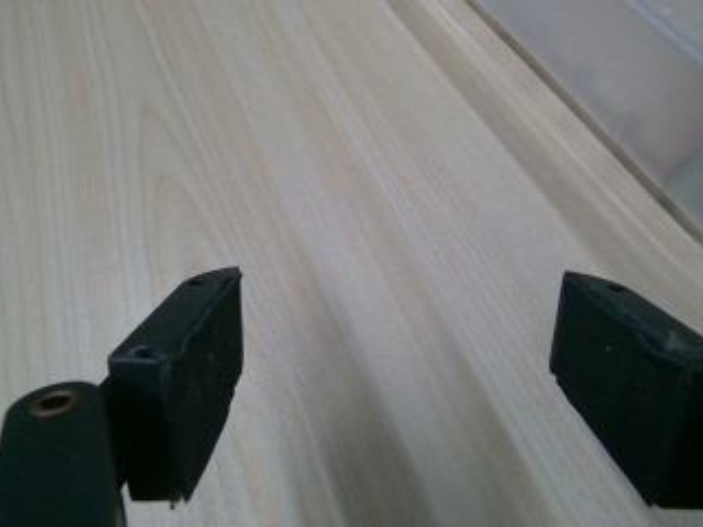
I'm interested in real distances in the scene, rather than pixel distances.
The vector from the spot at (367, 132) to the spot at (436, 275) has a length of 7 centimetres.
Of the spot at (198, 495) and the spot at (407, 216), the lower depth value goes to the spot at (198, 495).
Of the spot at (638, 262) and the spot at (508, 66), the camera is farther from the spot at (508, 66).
